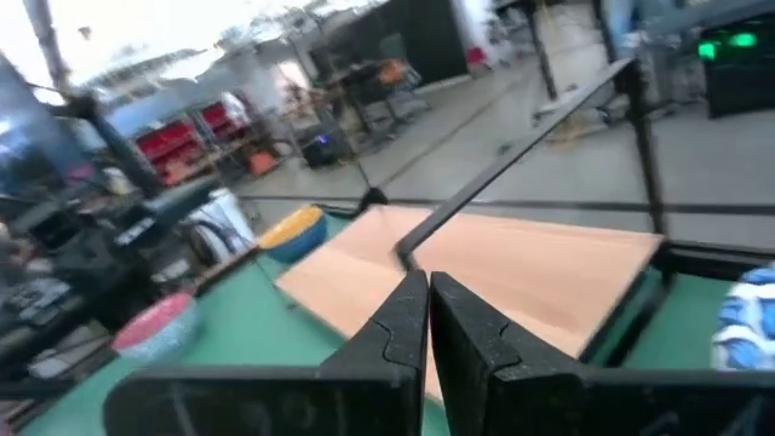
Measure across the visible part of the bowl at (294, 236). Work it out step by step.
Actual span ≈ 11.7 cm
Edge pixels: (269, 254), (323, 216)
Apparent span = √((323 − 269)² + (254 − 216)²) = 66 px
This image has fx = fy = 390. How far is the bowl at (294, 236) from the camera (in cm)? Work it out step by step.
Depth = focal length × actual span / apparent span = 390 × 11.7 / 66 = 69.1 cm
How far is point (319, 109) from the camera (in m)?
4.225
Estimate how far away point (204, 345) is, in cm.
58.2
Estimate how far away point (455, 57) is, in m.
4.310
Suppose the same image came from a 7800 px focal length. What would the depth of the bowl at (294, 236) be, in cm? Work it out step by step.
Depth = focal length × actual span / apparent span = 7800 × 11.7 / 66 = 1382.7 cm
